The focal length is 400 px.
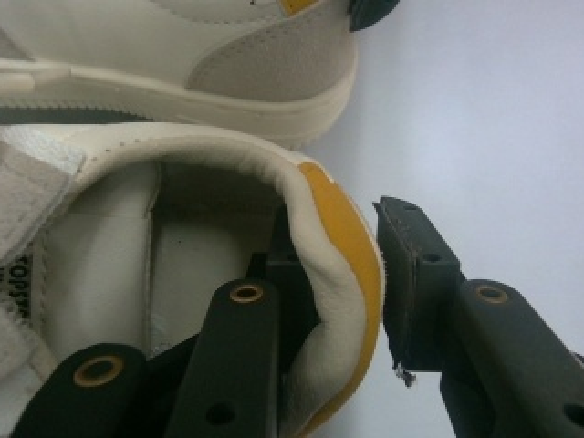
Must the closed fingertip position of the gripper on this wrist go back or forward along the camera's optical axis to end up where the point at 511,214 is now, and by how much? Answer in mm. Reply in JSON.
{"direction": "forward", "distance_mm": 38}

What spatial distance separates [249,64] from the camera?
3.93 inches

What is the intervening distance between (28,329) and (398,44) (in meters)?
0.180

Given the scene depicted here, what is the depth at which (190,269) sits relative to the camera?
0.105 metres

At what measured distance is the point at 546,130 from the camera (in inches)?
6.33

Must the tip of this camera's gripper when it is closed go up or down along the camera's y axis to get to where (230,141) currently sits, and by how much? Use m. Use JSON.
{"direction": "up", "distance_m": 0.021}

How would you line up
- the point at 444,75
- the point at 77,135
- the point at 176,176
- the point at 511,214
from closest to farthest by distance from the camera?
the point at 77,135, the point at 176,176, the point at 511,214, the point at 444,75

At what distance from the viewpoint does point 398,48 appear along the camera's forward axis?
183 millimetres

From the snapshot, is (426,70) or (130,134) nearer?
(130,134)

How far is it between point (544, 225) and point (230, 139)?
0.441 feet

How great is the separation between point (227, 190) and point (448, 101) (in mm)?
122

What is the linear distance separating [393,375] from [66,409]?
0.112m

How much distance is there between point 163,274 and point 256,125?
0.049m

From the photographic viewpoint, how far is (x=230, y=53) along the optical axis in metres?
0.097

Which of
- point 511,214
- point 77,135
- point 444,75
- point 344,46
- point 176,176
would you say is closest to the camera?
point 77,135

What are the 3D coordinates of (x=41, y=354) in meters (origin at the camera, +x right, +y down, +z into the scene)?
(-0.041, 0.023, 0.067)

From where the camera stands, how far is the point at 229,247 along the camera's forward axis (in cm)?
10.6

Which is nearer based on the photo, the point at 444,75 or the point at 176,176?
the point at 176,176

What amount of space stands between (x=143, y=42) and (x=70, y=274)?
0.058 m

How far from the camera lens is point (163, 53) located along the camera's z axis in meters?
0.099

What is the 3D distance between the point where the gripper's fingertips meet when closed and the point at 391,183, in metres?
0.059

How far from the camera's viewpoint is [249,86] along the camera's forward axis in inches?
4.17

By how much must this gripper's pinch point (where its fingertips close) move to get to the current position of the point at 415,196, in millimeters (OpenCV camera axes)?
(35, -17, 45)

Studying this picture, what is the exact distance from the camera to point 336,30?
100 mm

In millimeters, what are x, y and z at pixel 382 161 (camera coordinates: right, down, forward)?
(38, -24, 165)

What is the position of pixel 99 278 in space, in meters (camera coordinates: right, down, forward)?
(-0.037, 0.011, 0.077)
